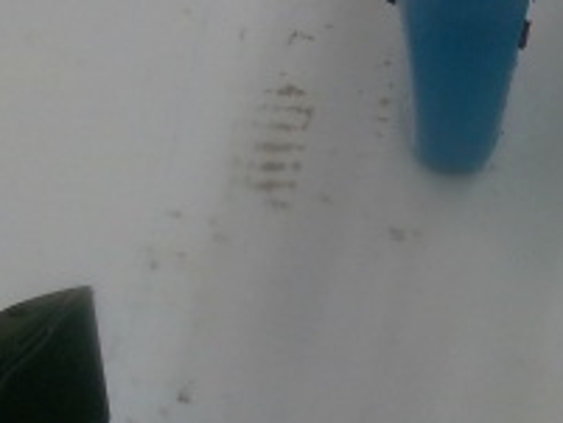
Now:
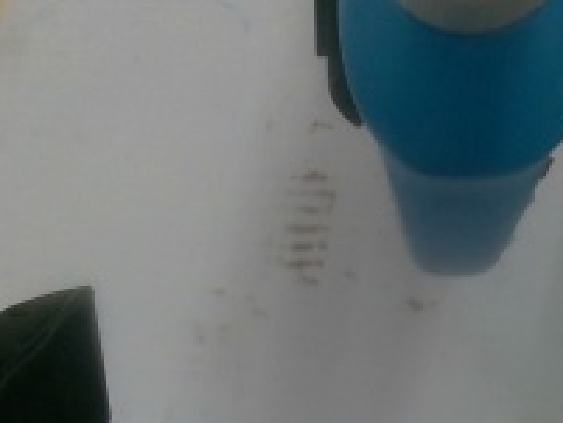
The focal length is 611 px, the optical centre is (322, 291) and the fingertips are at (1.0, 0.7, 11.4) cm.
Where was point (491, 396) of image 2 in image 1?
[476, 336]
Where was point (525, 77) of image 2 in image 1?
out of view
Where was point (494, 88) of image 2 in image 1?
out of view
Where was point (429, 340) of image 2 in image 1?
[410, 273]
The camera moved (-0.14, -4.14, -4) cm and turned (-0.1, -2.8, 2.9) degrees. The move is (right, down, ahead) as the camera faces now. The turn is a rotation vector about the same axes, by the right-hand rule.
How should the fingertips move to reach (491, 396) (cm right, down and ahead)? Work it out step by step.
Match in image 1: (476, 336)
Lens distortion: small
With the camera's turn undone = (476, 336) rotated by (0.1, 2.8, -2.9) degrees = (510, 327)
Disparity in y = 327 - 396 = -69 px
Pixels from centre = 327 - 291 = 36 px
Depth = (focal length * move down - pixels from centre * move ahead) / disparity = (611 * (-4.14) - 36 * (-4)) / (-69) = (-2529.54 - (-144)) / (-69) = -2385.54 / (-69) = 34.6 cm
Right of the camera = (x - centre x) * depth / focal length = (491 - 322) * 34.6 / 611 = 9.6 cm
Down from the camera = (y - centre y) * depth / focal length = (396 - 291) * 34.6 / 611 = 5.9 cm
From the fingertips = (right, down, depth) - fingertips = (9.6, 5.9, 34.6) - (1.0, 0.7, 11.4) = (8.6, 5.2, 23.2) cm
Between the fingers? no
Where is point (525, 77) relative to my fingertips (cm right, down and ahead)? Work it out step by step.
Match in image 1: out of view, so can't triangulate
Depth by eye ~ 10.8 cm
Right of the camera = (x - centre x) * depth / focal length = (525 - 322) * 10.8 / 611 = 3.6 cm
Down from the camera = (y - centre y) * depth / focal length = (77 - 291) * 10.8 / 611 = -3.8 cm
From the fingertips = (right, down, depth) - fingertips = (3.6, -3.8, 10.8) - (1.0, 0.7, 11.4) = (2.6, -4.5, -0.6) cm
Between the fingers? no
